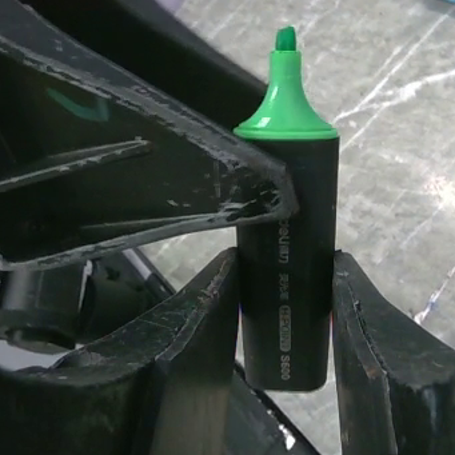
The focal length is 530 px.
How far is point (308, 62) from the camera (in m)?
0.502
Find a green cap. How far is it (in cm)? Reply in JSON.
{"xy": [286, 116], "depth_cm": 12.6}
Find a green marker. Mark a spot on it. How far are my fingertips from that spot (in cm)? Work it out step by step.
Where the fingertips would meet: at (284, 265), depth ≈ 14.9 cm
Green marker: at (286, 255), depth ≈ 13.3 cm
Forward = object depth - fingertip depth = 13.3 - 14.9 = -1.6 cm
Right of the fingertips ≈ 0.1 cm
Down from the fingertips ≈ -0.4 cm
Distance = √(forward² + right² + down²) = √((-1.6)² + 0.1² + (-0.4)²) = 1.7 cm
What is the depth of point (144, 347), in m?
0.082
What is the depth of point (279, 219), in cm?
12.9
